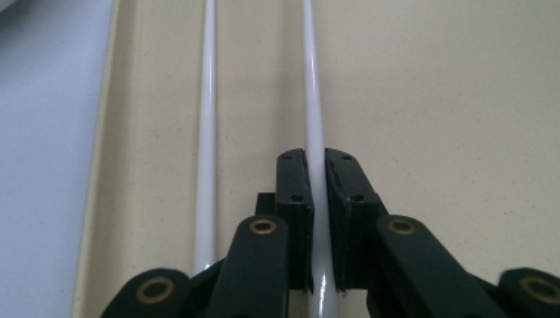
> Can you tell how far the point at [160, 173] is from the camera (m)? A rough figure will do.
0.12 m
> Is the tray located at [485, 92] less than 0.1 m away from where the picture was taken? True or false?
false
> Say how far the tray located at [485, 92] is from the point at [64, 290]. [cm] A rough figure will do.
18 cm
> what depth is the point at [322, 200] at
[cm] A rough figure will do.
9 cm
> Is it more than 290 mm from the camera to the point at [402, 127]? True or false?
false
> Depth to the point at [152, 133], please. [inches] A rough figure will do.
5 in
